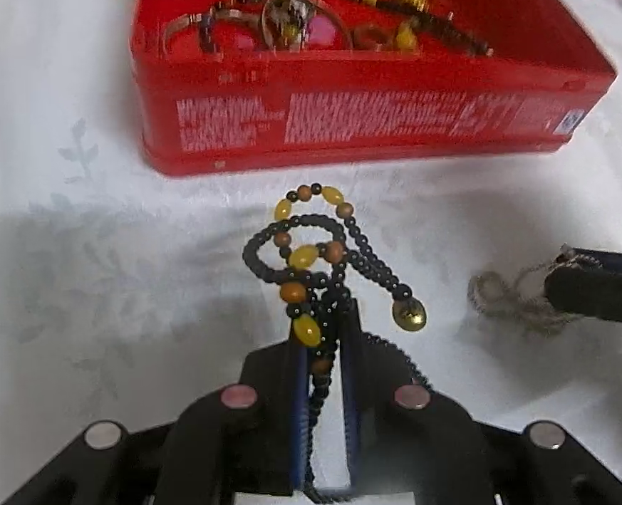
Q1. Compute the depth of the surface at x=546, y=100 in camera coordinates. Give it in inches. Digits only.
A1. 7.5

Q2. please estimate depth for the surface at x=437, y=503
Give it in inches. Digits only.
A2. 2.3

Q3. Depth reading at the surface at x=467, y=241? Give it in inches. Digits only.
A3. 7.9

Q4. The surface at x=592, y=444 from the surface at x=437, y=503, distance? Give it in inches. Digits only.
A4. 6.5

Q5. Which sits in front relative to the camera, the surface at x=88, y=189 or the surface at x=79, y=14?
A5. surface at x=88, y=189

